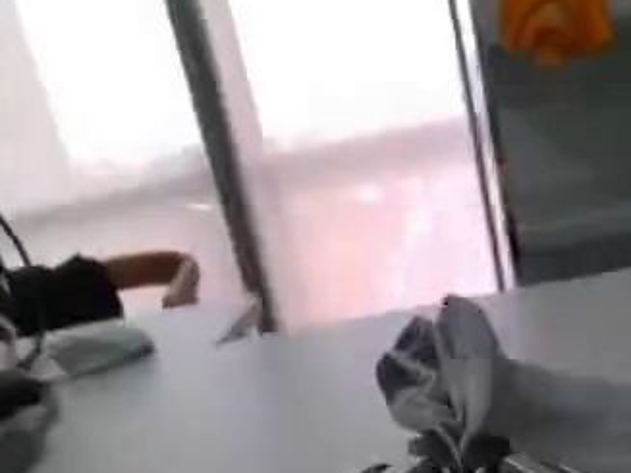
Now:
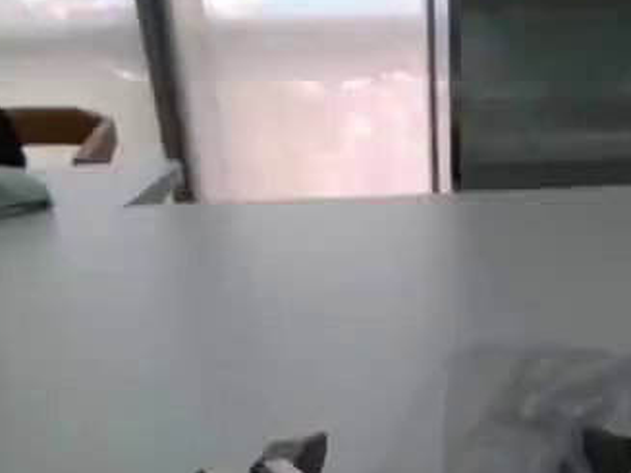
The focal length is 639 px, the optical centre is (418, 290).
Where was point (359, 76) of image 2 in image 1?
[413, 184]
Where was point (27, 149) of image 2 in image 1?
[124, 294]
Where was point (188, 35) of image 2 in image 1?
[253, 174]
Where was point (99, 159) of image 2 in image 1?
[187, 297]
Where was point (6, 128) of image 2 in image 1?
[106, 282]
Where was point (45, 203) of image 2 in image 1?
[148, 349]
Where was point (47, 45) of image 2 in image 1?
[133, 201]
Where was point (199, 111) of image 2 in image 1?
[270, 238]
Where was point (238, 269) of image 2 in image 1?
[325, 392]
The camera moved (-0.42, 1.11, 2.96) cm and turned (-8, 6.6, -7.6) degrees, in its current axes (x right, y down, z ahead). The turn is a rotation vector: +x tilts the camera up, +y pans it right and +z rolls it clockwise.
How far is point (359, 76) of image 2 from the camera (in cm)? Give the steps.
Same point in image 1: (413, 184)
Lens distortion: small
With the camera's turn undone = (413, 184) rotated by (8, -6.6, 7.6) degrees = (358, 84)
Parallax in y = 84 - 76 = 8 px, too small to triangulate
Depth by eye: about 164.3 cm
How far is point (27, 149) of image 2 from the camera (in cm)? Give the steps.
Same point in image 1: (124, 294)
Lens distortion: small
With the camera's turn undone = (124, 294) rotated by (8, -6.6, 7.6) degrees = (33, 154)
Parallax in x = 33 - 27 = 6 px, too small to triangulate
Depth by eye: about 165.4 cm
